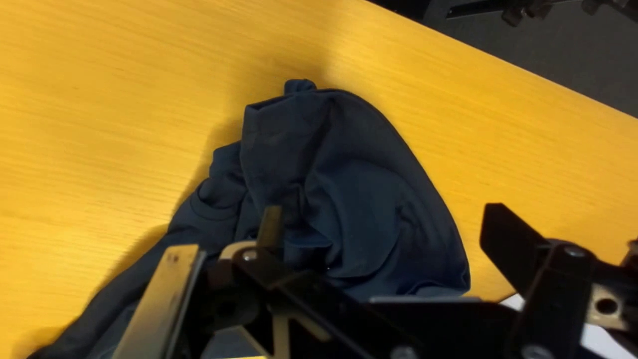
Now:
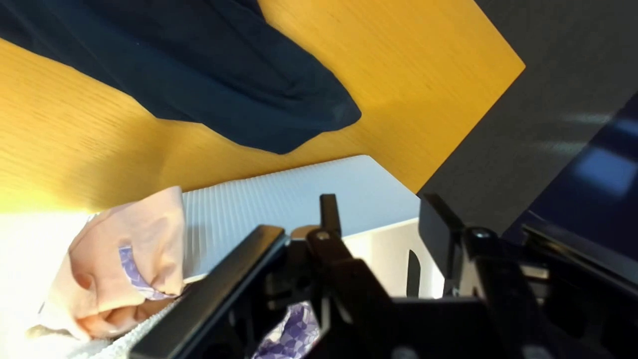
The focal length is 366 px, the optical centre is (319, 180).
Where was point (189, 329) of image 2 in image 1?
on the gripper
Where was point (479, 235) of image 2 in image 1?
on the gripper
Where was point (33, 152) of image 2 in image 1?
out of view
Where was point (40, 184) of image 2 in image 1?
out of view
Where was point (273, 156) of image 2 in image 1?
hidden
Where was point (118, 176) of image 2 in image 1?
out of view
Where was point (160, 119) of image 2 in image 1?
hidden
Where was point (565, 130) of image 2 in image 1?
out of view
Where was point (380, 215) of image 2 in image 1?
out of view
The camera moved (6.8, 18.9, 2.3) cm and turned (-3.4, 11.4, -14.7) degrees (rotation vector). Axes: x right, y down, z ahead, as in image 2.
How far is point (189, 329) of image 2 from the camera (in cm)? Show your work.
Match in image 1: it moves with the camera, so can't triangulate
Depth by eye ≈ 8.2 cm
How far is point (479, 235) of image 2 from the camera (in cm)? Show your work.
Match in image 1: it moves with the camera, so can't triangulate
Depth by eye ≈ 12.2 cm
